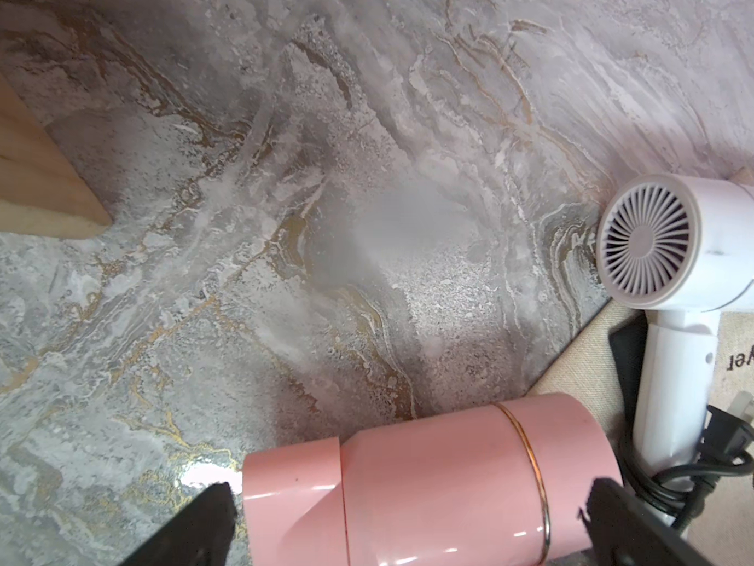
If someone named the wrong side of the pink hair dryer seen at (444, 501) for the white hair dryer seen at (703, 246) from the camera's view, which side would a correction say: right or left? right
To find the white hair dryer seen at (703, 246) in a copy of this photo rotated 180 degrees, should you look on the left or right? left
